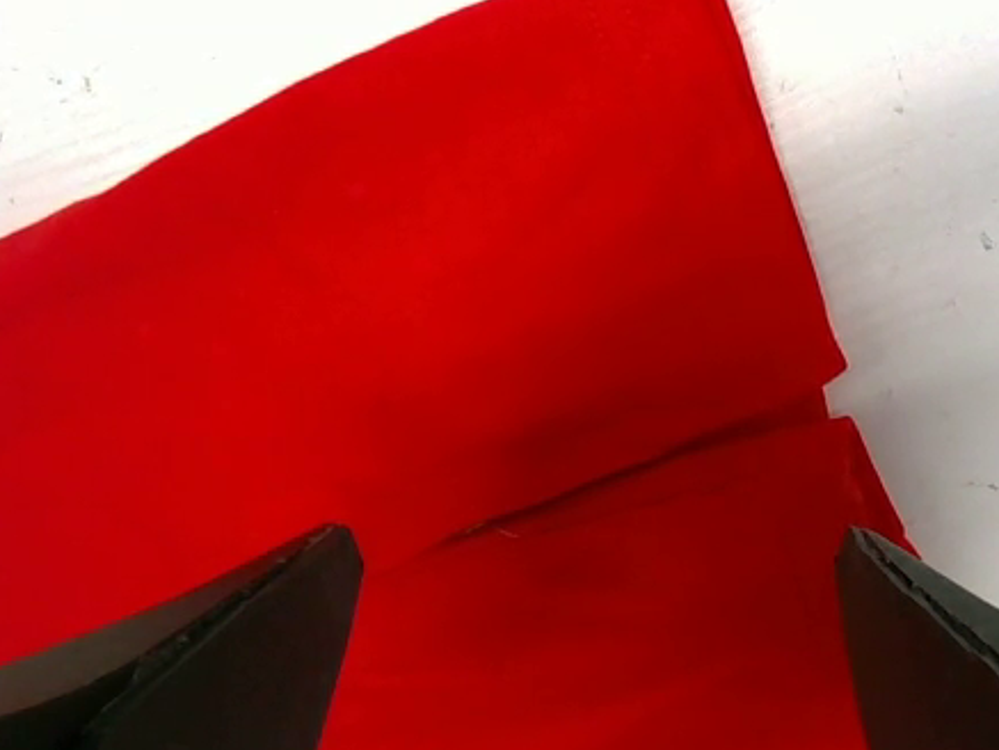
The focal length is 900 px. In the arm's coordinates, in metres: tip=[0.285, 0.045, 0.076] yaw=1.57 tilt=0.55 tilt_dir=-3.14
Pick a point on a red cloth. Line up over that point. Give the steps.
Red cloth: pixel (483, 275)
Where the gripper would land: (608, 430)
Gap right in the picture: about -0.028 m
Gap up in the picture: about 0.036 m
Picture right, in the arm's axes = (cos(yaw), sin(yaw)) = (cos(1.57), sin(1.57)) = (0.001, 1.000)
Picture up, in the arm's axes = (-sin(yaw), cos(yaw)) = (-1.000, 0.001)
Move = gap right * picture right + gap up * picture up = -0.028 * (0.001, 1.000) + 0.036 * (-1.000, 0.001) = (-0.036, -0.028) m
Goal = tip + move = (0.285, 0.045) + (-0.036, -0.028) = (0.249, 0.017) m
Length of the move = sqrt((-0.036)^2 + (-0.028)^2) = 0.046 m
Already lined up (within 0.02 m)? 0.046 >= 0.02, so no
